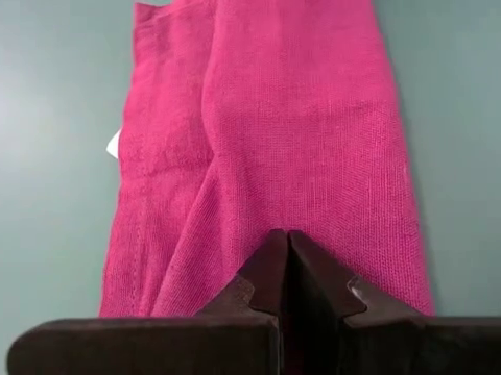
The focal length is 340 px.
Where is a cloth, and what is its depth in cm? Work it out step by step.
Position in the image: (261, 141)
Opposite edges: (120, 158), (406, 154)
Span in the image = √((406 - 120)² + (158 - 154)²) = 286 px
True span ≈ 11.6 cm
Distance = focal length · true span / span in the image = 340 · 11.6 / 286 = 13.8 cm
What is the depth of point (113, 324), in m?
0.035
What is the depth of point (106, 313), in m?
0.128
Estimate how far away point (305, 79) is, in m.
0.132
